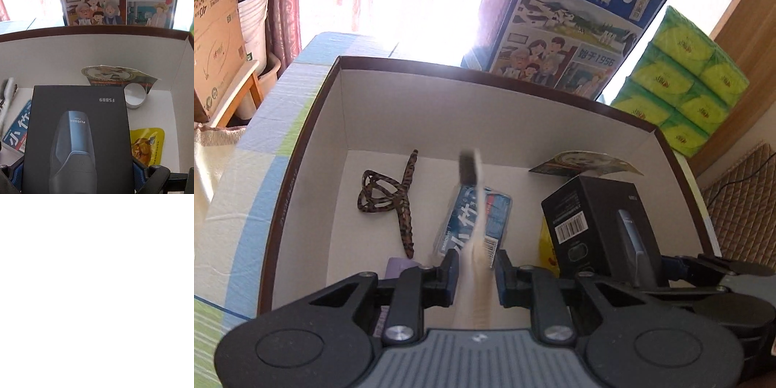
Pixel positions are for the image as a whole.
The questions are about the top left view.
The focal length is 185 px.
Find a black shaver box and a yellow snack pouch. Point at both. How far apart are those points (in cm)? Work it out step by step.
Black shaver box: pixel (78, 135), depth ≈ 11.9 cm
Yellow snack pouch: pixel (148, 144), depth ≈ 21.5 cm
Difference across the image ≈ 8.9 cm
Depth difference = 21.5 − 11.9 = 9.6 cm
Total distance = √(difference across the image² + depth difference²) = √(8.9² + 9.6²) = 13.1 cm
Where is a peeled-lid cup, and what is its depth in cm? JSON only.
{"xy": [132, 95], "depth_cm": 23.9}
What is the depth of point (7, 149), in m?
0.257
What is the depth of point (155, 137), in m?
0.217
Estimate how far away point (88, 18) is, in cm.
30.8
